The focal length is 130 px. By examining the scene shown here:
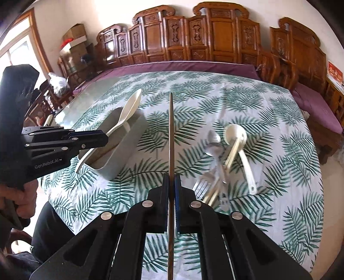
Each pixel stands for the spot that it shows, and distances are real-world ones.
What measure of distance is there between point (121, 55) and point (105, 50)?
0.340 metres

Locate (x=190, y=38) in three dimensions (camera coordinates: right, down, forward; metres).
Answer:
(0.181, -1.008, 0.942)

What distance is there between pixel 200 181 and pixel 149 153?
141mm

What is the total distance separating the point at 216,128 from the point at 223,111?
0.076 meters

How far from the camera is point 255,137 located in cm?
29.8

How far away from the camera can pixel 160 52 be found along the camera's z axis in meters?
1.140

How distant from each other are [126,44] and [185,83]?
131.9cm

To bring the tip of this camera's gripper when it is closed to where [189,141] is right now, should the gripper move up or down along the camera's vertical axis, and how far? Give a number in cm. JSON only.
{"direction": "up", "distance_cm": 4.6}

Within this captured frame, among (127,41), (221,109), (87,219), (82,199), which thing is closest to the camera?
(87,219)

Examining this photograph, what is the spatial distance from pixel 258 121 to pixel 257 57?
96.8 centimetres

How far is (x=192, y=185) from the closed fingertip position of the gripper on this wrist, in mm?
140

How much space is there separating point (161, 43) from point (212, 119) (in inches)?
48.30

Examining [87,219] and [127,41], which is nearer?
[87,219]

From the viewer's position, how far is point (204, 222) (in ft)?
0.210

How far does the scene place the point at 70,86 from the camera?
1.283 m

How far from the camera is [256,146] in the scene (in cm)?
28.2

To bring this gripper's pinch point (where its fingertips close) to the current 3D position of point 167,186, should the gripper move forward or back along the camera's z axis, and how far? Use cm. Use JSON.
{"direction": "back", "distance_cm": 2.7}

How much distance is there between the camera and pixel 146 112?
432mm

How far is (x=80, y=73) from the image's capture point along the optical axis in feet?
4.364

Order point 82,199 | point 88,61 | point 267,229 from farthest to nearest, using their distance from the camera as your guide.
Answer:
point 88,61, point 82,199, point 267,229

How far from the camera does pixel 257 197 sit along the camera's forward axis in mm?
210

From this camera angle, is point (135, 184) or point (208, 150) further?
point (208, 150)

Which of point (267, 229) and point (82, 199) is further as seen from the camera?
point (82, 199)

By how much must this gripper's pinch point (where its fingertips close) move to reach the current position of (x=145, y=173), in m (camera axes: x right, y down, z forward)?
(-0.060, 0.028, 0.160)

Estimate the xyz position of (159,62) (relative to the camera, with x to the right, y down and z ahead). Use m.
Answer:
(-0.116, -0.825, 1.143)

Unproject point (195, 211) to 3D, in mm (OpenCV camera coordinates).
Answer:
(15, 41, 74)

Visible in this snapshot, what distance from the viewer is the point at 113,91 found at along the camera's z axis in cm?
62.5
